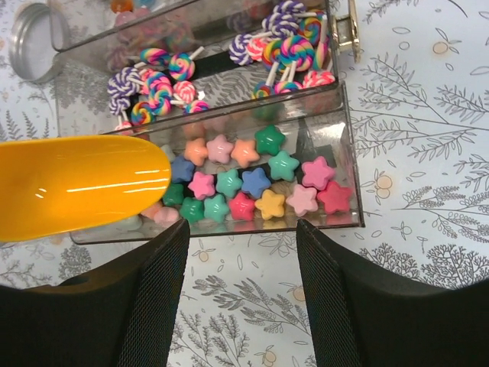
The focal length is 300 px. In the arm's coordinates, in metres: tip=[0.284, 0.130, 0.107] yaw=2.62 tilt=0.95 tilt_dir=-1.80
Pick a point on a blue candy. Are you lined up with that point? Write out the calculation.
Blue candy: pixel (257, 183)
Where the gripper would land if it went straight down: (285, 214)
Gap right in the picture ≈ -0.021 m
Gap up in the picture ≈ 0.024 m
Picture right, in the arm's axes = (cos(yaw), sin(yaw)) = (cos(2.62), sin(2.62)) = (-0.867, 0.498)
Picture up, in the arm's axes = (-sin(yaw), cos(yaw)) = (-0.498, -0.867)
Move = gap right · picture right + gap up · picture up = -0.021 · (-0.867, 0.498) + 0.024 · (-0.498, -0.867) = (0.006, -0.031) m
Target = tip + move = (0.284, 0.130) + (0.006, -0.031) = (0.290, 0.099) m
Length of the move = √(0.006² + (-0.031)²) = 0.032 m
Lined up (within 0.02 m)? 0.032 ≥ 0.02, so no
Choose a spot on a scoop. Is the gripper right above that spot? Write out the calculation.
Scoop: pixel (80, 183)
Where the gripper would land if it went straight down: (285, 214)
Gap right in the picture ≈ -0.116 m
Gap up in the picture ≈ 0.022 m
Picture right, in the arm's axes = (cos(yaw), sin(yaw)) = (cos(2.62), sin(2.62)) = (-0.867, 0.498)
Picture up, in the arm's axes = (-sin(yaw), cos(yaw)) = (-0.498, -0.867)
Move = gap right · picture right + gap up · picture up = -0.116 · (-0.867, 0.498) + 0.022 · (-0.498, -0.867) = (0.090, -0.077) m
Target = tip + move = (0.284, 0.130) + (0.090, -0.077) = (0.374, 0.053) m
Length of the move = √(0.090² + (-0.077)²) = 0.118 m
Lined up (within 0.02 m)? 0.118 ≥ 0.02, so no
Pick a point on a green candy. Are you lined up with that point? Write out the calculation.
Green candy: pixel (270, 139)
Where the gripper would land if it went straight down: (285, 214)
Gap right in the picture ≈ -0.010 m
Gap up in the picture ≈ 0.058 m
Picture right, in the arm's axes = (cos(yaw), sin(yaw)) = (cos(2.62), sin(2.62)) = (-0.867, 0.498)
Picture up, in the arm's axes = (-sin(yaw), cos(yaw)) = (-0.498, -0.867)
Move = gap right · picture right + gap up · picture up = -0.010 · (-0.867, 0.498) + 0.058 · (-0.498, -0.867) = (-0.020, -0.055) m
Target = tip + move = (0.284, 0.130) + (-0.020, -0.055) = (0.264, 0.075) m
Length of the move = √((-0.020)² + (-0.055)²) = 0.059 m
Lined up (within 0.02 m)? 0.059 ≥ 0.02, so no
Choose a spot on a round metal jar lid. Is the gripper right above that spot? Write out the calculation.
Round metal jar lid: pixel (31, 51)
Where the gripper would land if it went straight down: (285, 214)
Gap right in the picture ≈ -0.307 m
Gap up in the picture ≈ 0.182 m
Picture right, in the arm's axes = (cos(yaw), sin(yaw)) = (cos(2.62), sin(2.62)) = (-0.867, 0.498)
Picture up, in the arm's axes = (-sin(yaw), cos(yaw)) = (-0.498, -0.867)
Move = gap right · picture right + gap up · picture up = -0.307 · (-0.867, 0.498) + 0.182 · (-0.498, -0.867) = (0.176, -0.311) m
Target = tip + move = (0.284, 0.130) + (0.176, -0.311) = (0.460, -0.181) m
Length of the move = √(0.176² + (-0.311)²) = 0.357 m
Lined up (within 0.02 m)? 0.357 ≥ 0.02, so no
